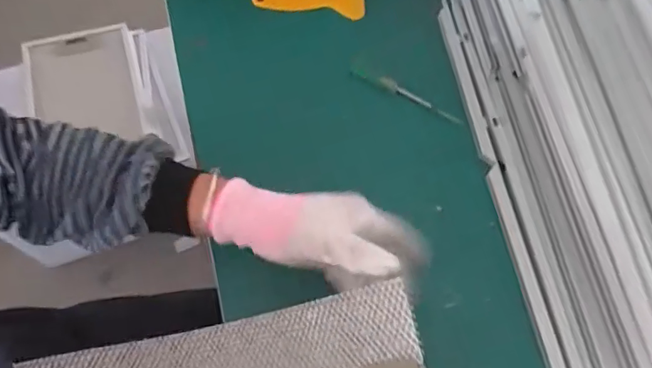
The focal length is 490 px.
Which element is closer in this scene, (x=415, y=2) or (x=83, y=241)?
(x=83, y=241)

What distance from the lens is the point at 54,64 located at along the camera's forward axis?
102.2 cm

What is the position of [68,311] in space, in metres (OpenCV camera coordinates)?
(-0.294, 0.145, 0.544)

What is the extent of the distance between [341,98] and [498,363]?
1.024 ft

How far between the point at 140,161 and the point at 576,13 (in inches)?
15.90

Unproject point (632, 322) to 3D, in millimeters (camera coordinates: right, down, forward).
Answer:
(237, 107, 396)

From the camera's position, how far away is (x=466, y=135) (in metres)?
0.505

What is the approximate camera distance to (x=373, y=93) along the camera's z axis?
535 millimetres

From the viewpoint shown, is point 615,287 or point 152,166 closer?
point 152,166

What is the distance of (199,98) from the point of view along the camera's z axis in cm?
59.2

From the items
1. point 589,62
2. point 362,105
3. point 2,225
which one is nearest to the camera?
point 2,225

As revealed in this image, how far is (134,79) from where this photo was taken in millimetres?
1033

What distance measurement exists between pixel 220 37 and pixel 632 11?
0.415 m

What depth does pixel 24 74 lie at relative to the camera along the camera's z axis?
104.7cm

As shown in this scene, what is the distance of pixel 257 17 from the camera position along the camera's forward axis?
57.6 cm

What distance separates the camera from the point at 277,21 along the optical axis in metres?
0.572

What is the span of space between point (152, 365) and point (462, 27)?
464 millimetres

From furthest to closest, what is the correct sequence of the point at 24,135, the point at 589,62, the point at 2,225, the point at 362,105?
the point at 362,105 > the point at 589,62 > the point at 2,225 > the point at 24,135

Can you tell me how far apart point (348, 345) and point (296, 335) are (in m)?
0.043

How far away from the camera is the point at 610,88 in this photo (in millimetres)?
436

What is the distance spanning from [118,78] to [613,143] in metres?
0.961

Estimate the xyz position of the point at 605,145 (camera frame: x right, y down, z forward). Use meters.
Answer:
(0.240, -0.033, 0.434)
